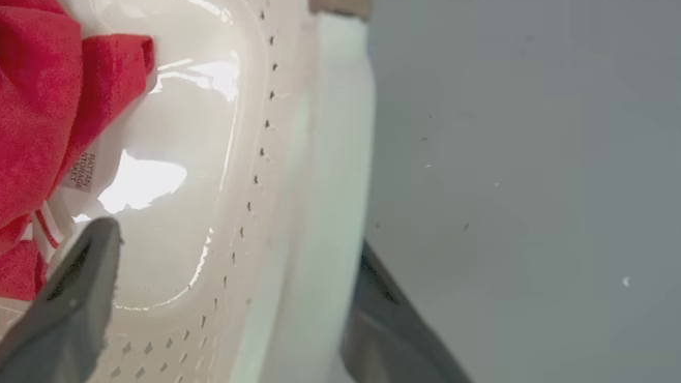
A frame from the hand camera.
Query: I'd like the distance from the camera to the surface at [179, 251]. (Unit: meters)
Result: roughly 0.252 m
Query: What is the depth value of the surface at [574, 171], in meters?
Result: roughly 0.265 m
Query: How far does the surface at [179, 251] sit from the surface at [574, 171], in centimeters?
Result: roughly 19.0 cm
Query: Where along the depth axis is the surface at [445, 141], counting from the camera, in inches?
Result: roughly 10.2 in
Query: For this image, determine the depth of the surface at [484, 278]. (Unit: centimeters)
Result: roughly 27.1 cm
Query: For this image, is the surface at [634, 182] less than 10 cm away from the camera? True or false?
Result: false
